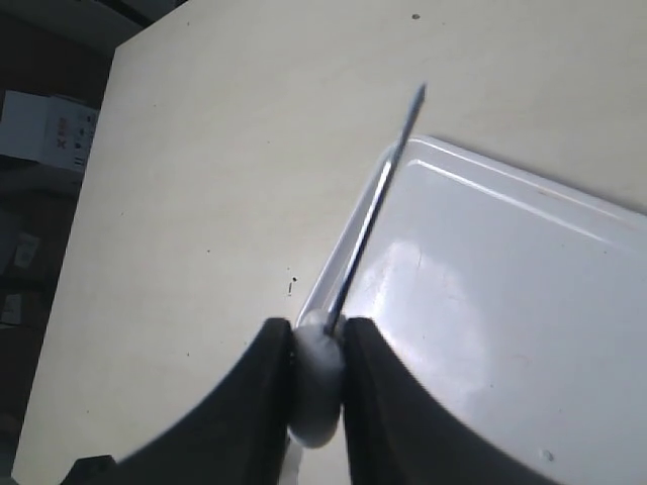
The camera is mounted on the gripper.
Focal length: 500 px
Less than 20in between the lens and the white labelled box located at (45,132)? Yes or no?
no
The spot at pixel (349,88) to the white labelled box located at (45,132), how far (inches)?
~48.3in
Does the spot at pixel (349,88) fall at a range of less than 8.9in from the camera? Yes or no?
no
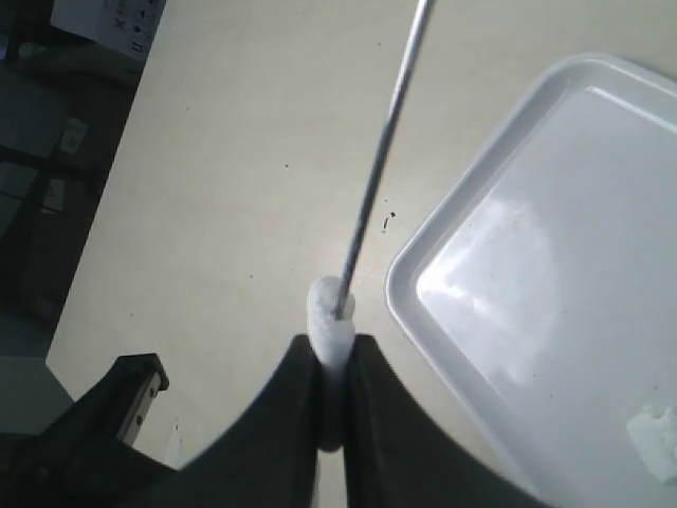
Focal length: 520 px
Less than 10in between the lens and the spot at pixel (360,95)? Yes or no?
no
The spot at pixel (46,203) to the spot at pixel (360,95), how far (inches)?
~58.1in
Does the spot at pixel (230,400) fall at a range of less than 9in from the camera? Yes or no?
no
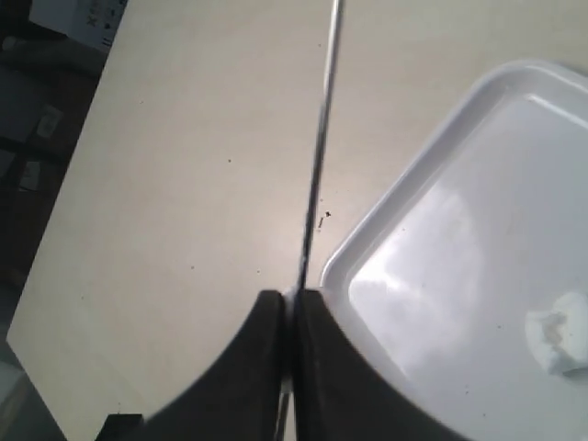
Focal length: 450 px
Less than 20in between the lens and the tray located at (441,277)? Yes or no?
yes
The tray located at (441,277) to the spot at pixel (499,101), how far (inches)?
~4.1in
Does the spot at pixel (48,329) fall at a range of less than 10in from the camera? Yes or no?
no
